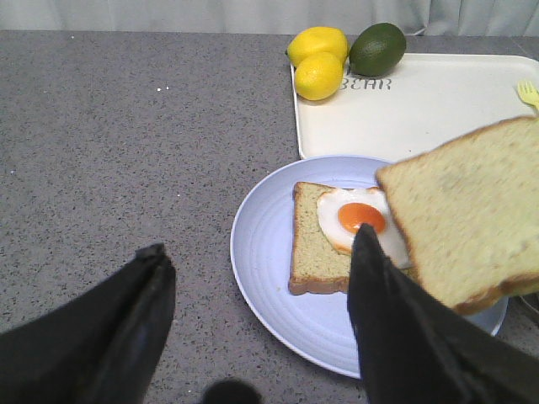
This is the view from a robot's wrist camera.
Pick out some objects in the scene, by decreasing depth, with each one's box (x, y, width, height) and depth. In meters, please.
- yellow lemon: [286, 27, 64, 40], 0.561 m
- white tray: [294, 54, 245, 107], 0.557 m
- yellow lemon: [294, 52, 50, 49], 0.520 m
- fried egg: [317, 188, 94, 80], 0.368 m
- light purple plate: [231, 155, 277, 223], 0.321 m

